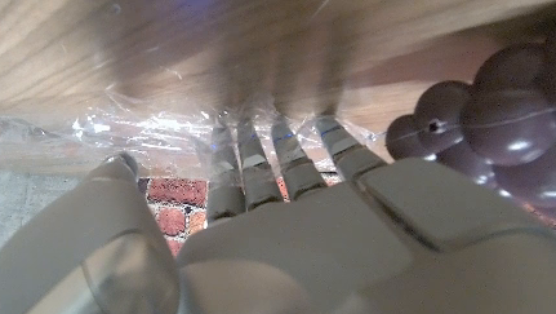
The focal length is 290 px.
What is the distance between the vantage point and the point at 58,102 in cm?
15.4

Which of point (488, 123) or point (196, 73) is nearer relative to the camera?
point (488, 123)

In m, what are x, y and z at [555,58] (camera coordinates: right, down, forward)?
(0.074, -0.025, 0.093)

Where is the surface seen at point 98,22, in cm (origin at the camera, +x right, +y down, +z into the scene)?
(-6.0, -4.1, 8.4)

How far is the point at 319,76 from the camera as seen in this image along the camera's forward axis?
136 millimetres

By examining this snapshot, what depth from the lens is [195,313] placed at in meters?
0.053

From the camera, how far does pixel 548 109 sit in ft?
0.293

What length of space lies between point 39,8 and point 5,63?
57 mm

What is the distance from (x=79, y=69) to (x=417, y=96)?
6.61 inches

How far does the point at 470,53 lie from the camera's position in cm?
12.1

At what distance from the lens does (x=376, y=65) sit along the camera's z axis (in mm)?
127

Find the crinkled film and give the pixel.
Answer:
(138, 129)

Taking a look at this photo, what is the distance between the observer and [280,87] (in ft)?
0.479

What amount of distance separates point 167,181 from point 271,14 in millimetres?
670

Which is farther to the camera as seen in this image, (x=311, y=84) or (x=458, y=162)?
(x=311, y=84)

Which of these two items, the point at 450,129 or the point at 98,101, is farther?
the point at 98,101

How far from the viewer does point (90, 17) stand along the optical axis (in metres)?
0.081

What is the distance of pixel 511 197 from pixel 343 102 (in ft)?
0.269
